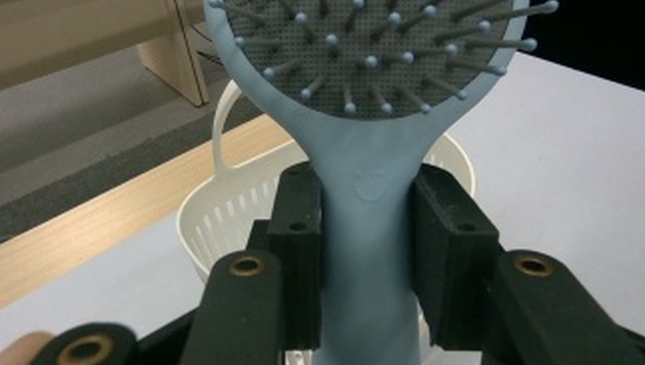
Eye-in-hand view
1. Find the hairbrush. Give the pixel, then the depth in meters.
(368, 128), 0.087 m
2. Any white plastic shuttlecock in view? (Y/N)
N
